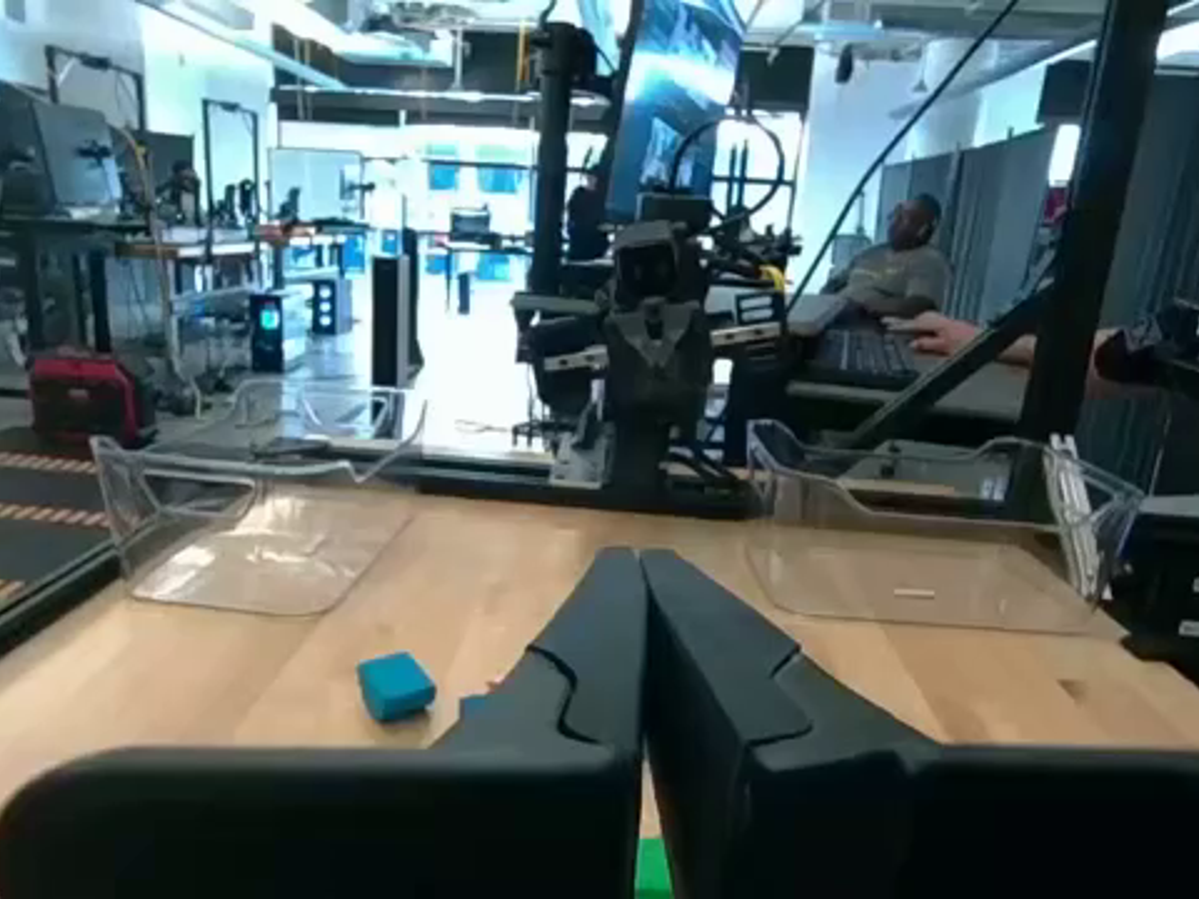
The width of the small teal block at (395, 685) is three centimetres.
The small teal block at (395, 685) sits forty-two centimetres from the camera.
